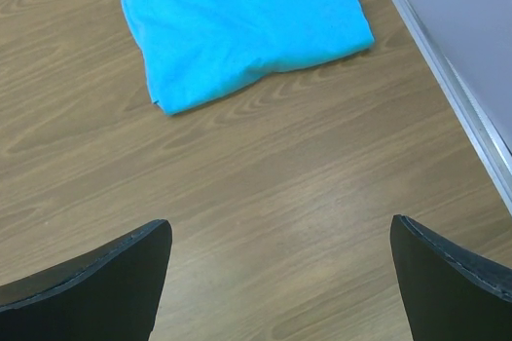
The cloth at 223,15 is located 31.2 cm from the end effector's fingertips.
